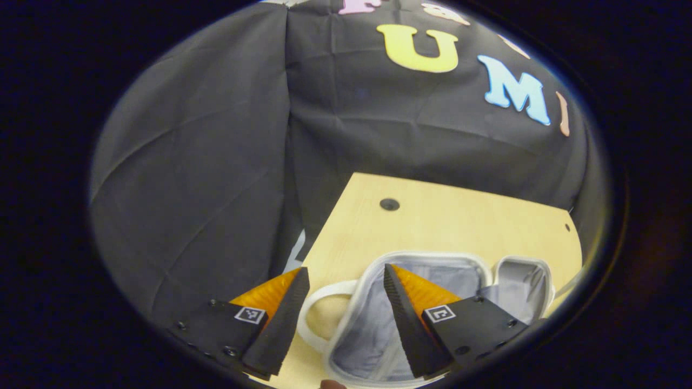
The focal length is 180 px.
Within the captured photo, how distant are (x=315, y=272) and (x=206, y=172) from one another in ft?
1.68

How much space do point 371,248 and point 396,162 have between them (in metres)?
0.52

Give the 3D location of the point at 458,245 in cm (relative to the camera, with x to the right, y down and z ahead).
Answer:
(28.8, 14.2, 35.2)

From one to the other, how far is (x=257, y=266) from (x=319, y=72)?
114.9 centimetres

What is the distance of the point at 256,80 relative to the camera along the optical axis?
0.50m

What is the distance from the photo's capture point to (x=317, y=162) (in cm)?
91.8

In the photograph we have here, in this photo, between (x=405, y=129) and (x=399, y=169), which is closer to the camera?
(x=405, y=129)

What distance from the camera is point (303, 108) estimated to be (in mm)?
760

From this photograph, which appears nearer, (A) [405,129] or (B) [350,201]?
(B) [350,201]

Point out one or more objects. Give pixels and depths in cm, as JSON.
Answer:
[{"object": "small soft suitcase", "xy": [373, 324], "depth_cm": 20.0}, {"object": "wooden table", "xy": [433, 221], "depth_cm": 43.2}]

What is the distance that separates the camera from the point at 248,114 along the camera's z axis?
0.55 m

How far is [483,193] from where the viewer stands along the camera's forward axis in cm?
51.7

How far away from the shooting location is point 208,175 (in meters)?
0.45

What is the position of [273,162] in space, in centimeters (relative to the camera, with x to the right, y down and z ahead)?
(-36.0, -18.9, 78.1)

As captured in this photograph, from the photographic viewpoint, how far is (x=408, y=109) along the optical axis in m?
0.60

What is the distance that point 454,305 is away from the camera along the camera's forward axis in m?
0.06

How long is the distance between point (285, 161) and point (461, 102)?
0.92 meters

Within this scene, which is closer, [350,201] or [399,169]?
[350,201]
